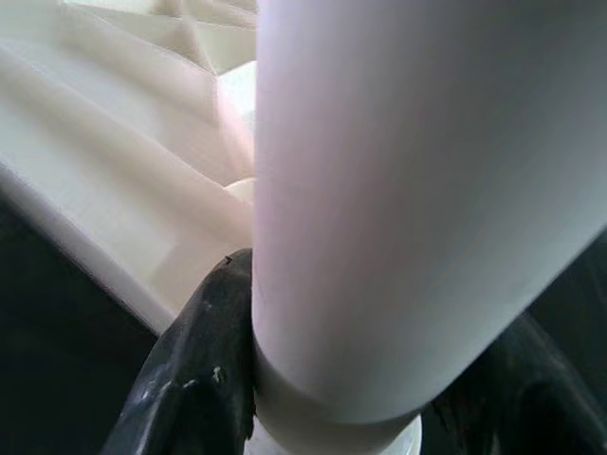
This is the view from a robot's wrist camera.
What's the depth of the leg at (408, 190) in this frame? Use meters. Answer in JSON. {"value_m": 0.048}
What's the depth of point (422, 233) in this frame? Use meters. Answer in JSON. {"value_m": 0.051}
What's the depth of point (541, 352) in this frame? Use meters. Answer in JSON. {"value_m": 0.060}
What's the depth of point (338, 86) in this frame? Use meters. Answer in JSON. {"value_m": 0.045}
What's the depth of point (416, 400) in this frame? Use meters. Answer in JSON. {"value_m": 0.061}
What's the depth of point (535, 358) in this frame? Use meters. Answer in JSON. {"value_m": 0.060}
